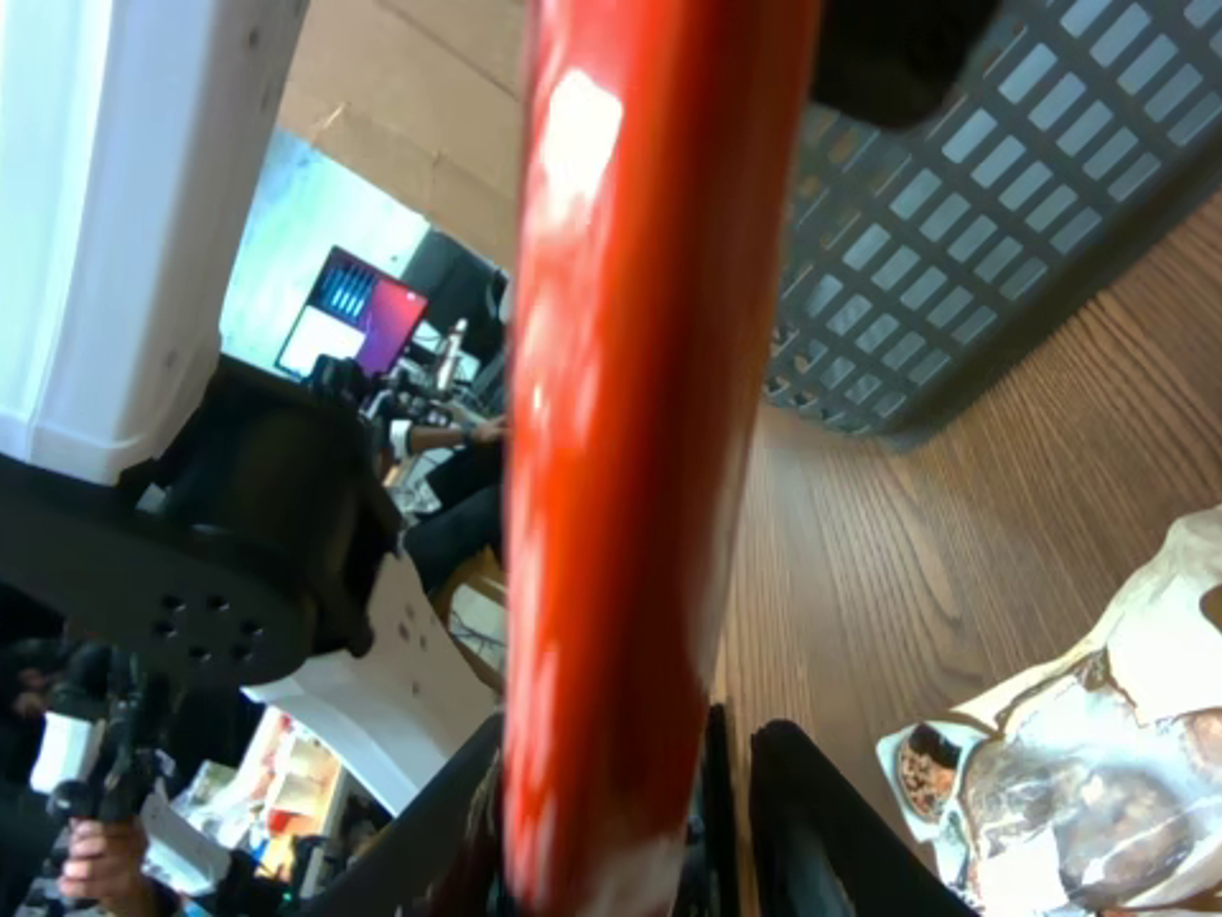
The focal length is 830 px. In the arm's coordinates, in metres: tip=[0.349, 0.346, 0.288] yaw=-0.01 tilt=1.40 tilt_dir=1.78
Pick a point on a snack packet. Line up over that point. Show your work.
Snack packet: at (1213, 765)
Going straight down, the gripper lands: below the picture
Error right in the picture: about -0.020 m
Error up in the picture: about 0.104 m
Picture right, in the arm's axes = (cos(yaw), sin(yaw)) = (cos(-0.01), sin(-0.01)) = (1.000, -0.010)
Picture up, in the arm's axes = (-sin(yaw), cos(yaw)) = (0.010, 1.000)
Move = error right * picture right + error up * picture up = -0.020 * (1.000, -0.010) + 0.104 * (0.010, 1.000) = (-0.019, 0.104) m
Goal = tip + move = (0.349, 0.346) + (-0.019, 0.104) = (0.330, 0.450) m
Length of the move = sqrt((-0.019)^2 + 0.104^2) = 0.106 m
Lined up before moving (within 0.02 m)? 0.106 >= 0.02, so no
